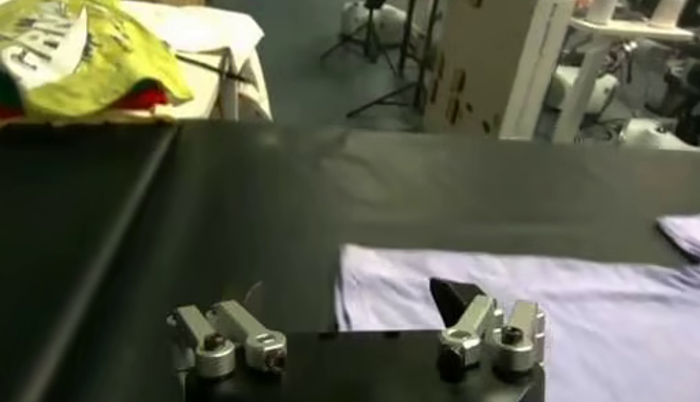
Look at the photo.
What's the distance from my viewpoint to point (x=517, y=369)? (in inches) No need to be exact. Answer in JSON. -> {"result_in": 6}
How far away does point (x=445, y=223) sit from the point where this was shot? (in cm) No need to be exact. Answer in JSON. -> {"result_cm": 44}
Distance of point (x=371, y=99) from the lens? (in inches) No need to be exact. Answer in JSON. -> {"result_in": 108}
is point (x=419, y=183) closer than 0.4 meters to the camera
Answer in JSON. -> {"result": false}
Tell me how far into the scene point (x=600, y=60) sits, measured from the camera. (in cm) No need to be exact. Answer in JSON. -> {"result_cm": 147}
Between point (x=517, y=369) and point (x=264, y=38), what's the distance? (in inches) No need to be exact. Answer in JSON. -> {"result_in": 146}
